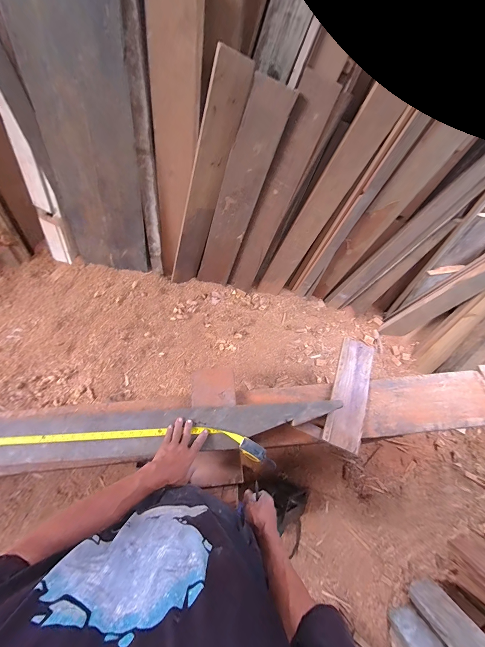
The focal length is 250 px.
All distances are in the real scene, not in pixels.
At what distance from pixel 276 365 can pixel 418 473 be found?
0.939 meters

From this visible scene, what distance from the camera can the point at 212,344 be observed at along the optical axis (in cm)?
106.5

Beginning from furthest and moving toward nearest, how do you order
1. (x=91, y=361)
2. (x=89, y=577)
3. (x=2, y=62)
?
(x=91, y=361) → (x=2, y=62) → (x=89, y=577)

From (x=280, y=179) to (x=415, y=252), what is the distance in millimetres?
673

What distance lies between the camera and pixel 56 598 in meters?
0.214

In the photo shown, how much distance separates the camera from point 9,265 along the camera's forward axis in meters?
1.111

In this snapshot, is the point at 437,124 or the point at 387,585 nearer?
the point at 437,124

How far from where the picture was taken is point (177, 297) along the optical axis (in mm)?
1137

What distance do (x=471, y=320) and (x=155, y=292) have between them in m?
1.492

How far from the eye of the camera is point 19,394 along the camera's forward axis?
0.950 metres

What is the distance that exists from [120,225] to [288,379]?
2.938ft

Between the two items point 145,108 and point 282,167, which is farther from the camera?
point 282,167

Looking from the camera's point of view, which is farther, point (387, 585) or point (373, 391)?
point (387, 585)

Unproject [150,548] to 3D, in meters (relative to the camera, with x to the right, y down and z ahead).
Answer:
(-0.114, 0.279, 0.310)

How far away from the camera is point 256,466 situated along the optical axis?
48.61 inches

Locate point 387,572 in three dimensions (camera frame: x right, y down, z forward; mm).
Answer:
(622, 1068, 1073)

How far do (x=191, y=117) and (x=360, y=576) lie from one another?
6.027ft

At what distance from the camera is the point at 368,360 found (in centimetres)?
92.3

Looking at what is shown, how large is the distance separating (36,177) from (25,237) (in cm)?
31.3

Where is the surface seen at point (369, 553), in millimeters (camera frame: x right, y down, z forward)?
(564, 1017, 1105)

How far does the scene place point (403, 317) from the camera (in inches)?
50.51

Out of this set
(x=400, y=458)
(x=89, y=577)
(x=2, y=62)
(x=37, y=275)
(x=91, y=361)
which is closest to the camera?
(x=89, y=577)

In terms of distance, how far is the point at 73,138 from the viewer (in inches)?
29.72
